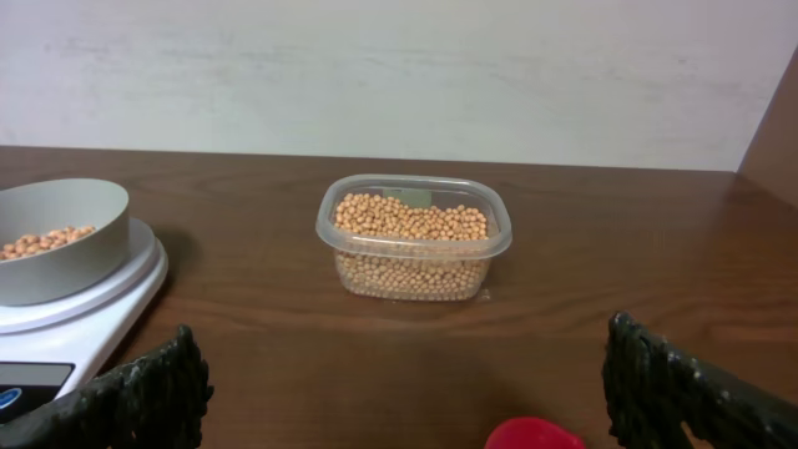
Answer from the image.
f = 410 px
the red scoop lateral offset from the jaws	right: 6.8 centimeters
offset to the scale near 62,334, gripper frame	left: 22.9 centimeters, down: 11.3 centimeters and forward: 14.5 centimeters
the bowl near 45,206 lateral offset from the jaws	left: 29.1 centimeters
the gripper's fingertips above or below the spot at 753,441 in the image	above
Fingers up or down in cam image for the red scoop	down
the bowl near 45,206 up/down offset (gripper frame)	down: 5.4 centimeters
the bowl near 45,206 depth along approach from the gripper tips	23.3 centimeters
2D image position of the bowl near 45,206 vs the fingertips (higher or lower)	higher
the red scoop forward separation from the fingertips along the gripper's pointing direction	8.2 centimeters
